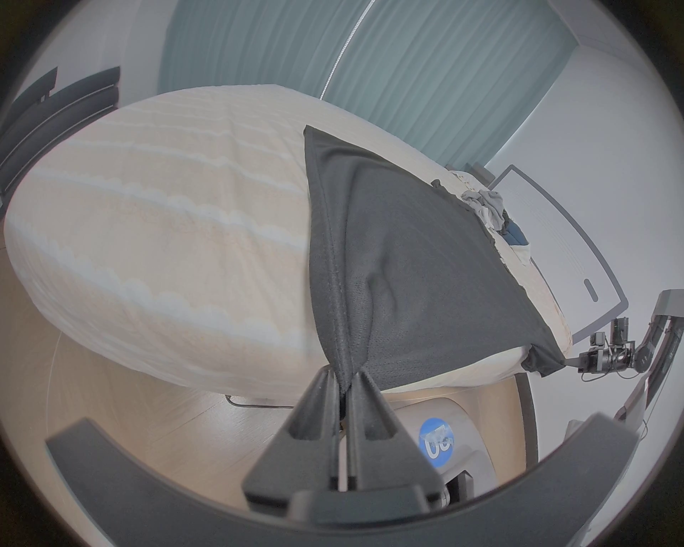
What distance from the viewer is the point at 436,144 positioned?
1.387 m

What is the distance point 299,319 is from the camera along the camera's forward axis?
0.116 meters

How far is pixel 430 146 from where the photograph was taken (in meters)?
1.410

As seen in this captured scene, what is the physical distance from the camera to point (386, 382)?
123 millimetres

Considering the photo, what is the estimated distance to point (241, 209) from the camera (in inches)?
5.33

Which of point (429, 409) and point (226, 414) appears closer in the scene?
point (429, 409)

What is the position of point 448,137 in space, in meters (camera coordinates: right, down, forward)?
(1.012, -1.270, 1.323)

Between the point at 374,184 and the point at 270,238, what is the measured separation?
184 millimetres

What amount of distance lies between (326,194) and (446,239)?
0.643 feet

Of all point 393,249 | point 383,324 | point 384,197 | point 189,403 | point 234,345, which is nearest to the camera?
point 234,345

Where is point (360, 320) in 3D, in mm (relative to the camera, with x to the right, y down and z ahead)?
(14, 32, 124)

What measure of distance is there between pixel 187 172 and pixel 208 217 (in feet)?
0.235

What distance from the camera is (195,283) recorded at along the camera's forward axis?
9.4 cm

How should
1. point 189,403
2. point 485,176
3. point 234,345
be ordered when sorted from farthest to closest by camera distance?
point 485,176 → point 189,403 → point 234,345

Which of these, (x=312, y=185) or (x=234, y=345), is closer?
(x=234, y=345)

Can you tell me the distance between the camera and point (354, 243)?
0.547 ft

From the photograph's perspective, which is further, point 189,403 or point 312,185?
point 189,403

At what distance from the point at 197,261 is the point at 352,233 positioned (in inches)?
5.14

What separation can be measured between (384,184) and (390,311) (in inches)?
8.18

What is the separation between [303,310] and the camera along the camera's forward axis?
4.68 inches

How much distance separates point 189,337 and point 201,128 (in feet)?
0.949

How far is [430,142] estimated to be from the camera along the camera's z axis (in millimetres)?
1381

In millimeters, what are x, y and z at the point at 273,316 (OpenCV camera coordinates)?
(-42, 26, 110)
